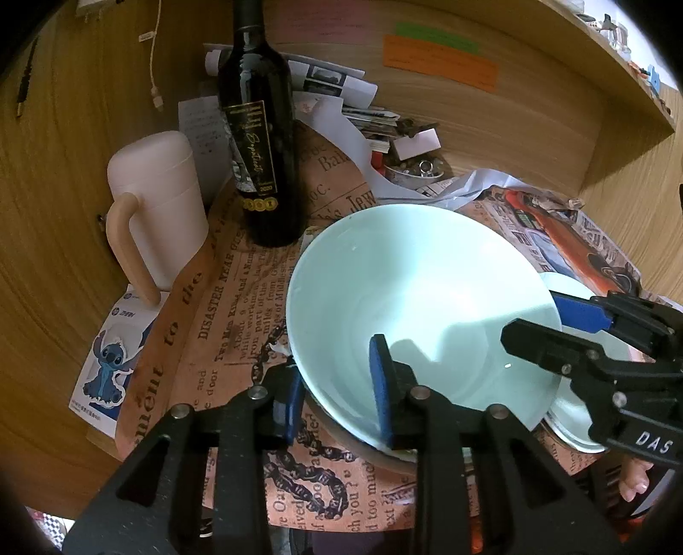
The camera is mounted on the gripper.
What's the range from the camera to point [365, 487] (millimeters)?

118 mm

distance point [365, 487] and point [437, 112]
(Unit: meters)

0.493 m

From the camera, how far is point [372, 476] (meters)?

0.122 m

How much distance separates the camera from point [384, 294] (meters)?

0.162 m

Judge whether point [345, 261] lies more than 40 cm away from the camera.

no

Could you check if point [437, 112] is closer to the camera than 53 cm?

yes

